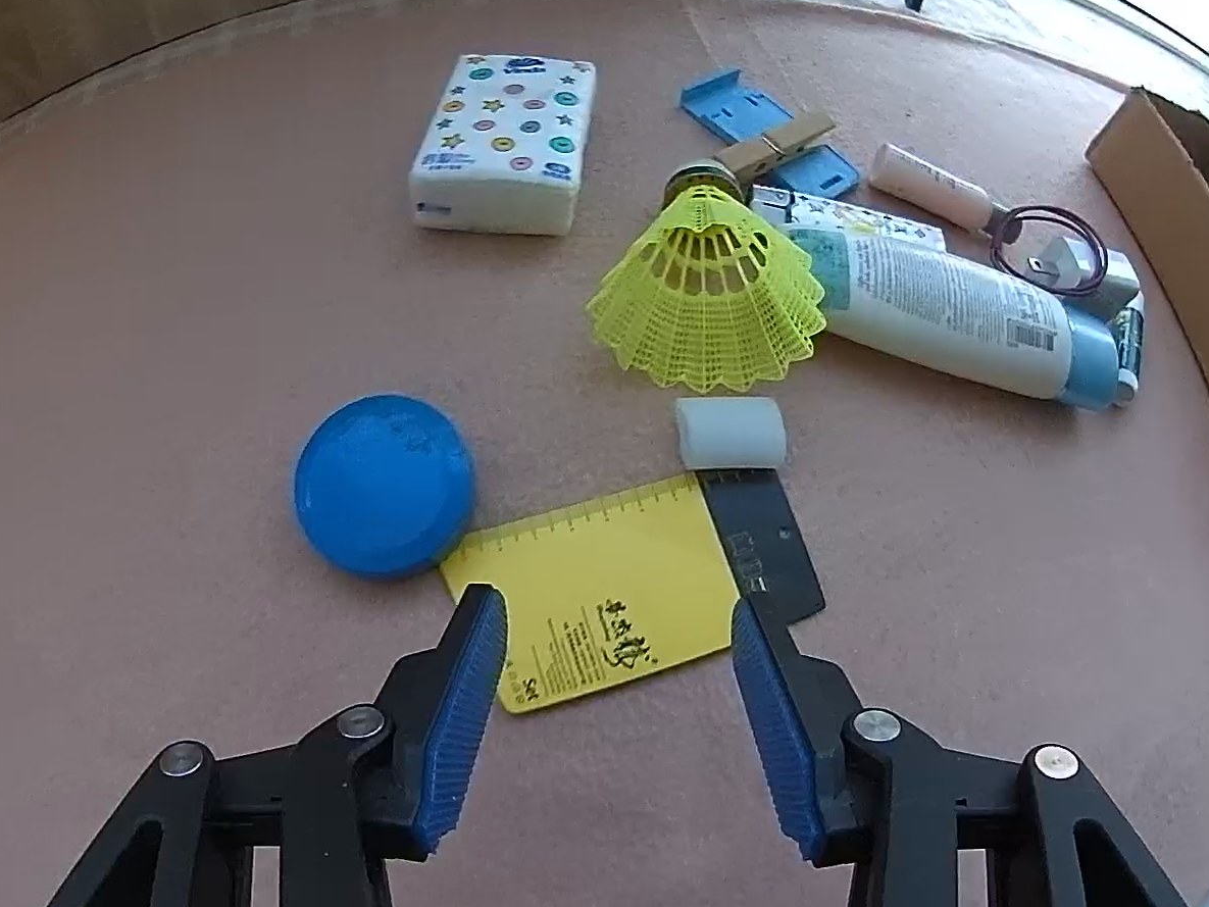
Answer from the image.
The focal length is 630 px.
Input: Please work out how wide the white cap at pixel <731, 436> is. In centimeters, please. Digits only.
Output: 2.0
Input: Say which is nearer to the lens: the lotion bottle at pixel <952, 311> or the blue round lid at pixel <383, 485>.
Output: blue round lid
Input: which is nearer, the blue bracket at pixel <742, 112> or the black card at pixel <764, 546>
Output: black card
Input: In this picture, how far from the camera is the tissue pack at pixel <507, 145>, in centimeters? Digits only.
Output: 18.2
